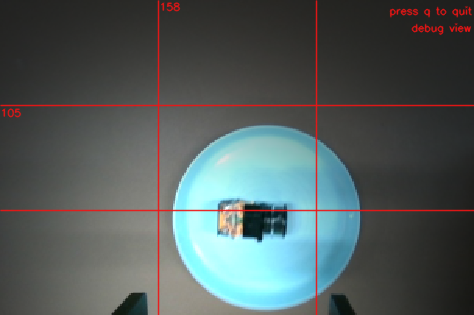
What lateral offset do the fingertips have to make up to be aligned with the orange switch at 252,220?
0.2 inches right.
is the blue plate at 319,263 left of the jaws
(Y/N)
N.
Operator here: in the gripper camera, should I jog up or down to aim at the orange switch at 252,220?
Up.
